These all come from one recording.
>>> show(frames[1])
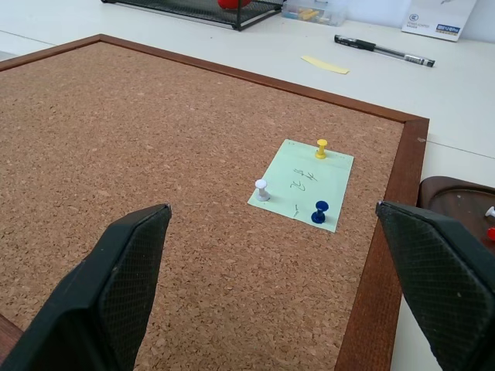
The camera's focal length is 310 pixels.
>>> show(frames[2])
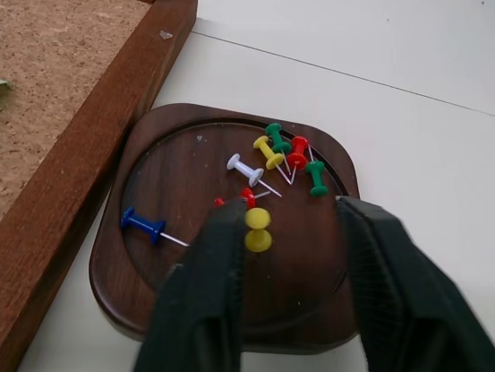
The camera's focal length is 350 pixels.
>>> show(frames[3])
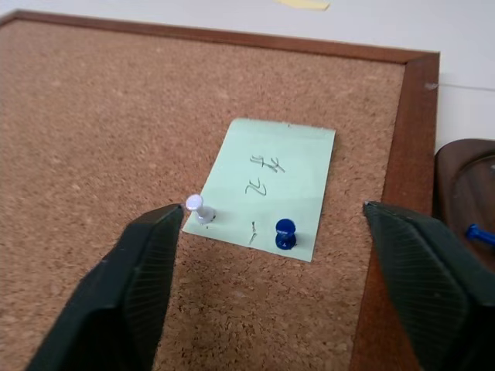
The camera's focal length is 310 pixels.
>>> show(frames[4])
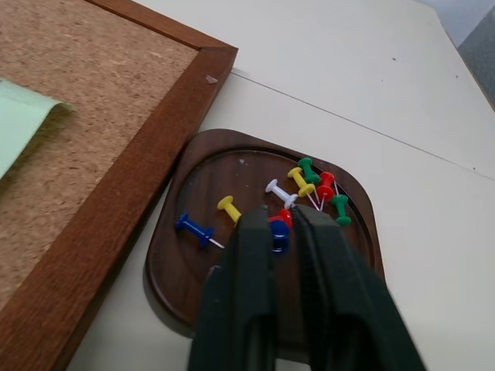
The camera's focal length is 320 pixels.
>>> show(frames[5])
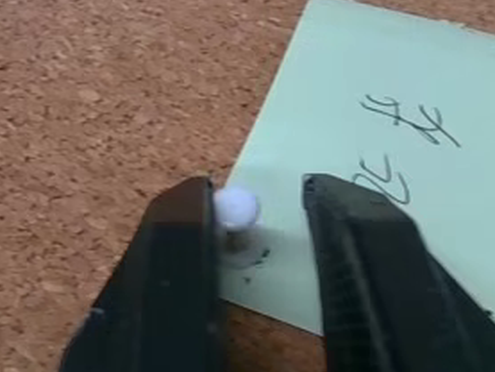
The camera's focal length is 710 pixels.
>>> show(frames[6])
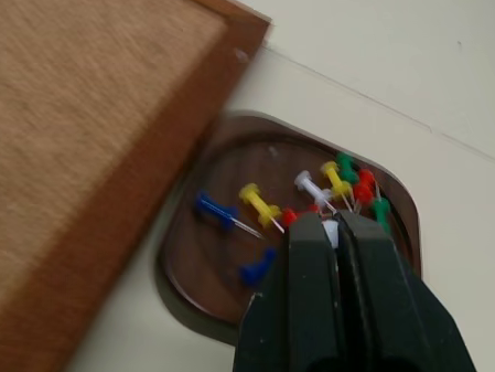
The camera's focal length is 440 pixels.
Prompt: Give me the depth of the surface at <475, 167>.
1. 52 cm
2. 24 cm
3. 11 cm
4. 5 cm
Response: 2

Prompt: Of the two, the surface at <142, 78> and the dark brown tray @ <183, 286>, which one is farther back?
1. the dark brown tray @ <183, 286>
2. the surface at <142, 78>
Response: 2

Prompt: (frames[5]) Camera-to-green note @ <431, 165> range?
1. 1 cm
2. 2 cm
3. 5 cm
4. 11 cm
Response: 4

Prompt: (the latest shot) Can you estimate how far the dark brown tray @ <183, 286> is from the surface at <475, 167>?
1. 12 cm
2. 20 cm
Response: 2

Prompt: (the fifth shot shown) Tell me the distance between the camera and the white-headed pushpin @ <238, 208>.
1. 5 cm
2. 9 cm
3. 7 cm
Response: 2

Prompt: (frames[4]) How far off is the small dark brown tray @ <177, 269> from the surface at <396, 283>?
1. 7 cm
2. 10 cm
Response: 2

